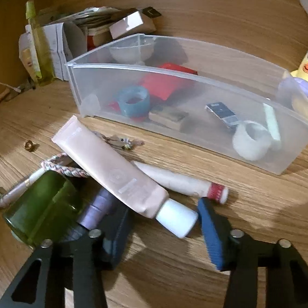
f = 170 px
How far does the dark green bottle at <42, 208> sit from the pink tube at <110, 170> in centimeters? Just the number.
5.7
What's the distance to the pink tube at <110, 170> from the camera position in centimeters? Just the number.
11.9
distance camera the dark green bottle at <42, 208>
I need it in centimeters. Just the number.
9.0
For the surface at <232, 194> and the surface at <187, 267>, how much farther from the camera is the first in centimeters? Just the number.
3.7
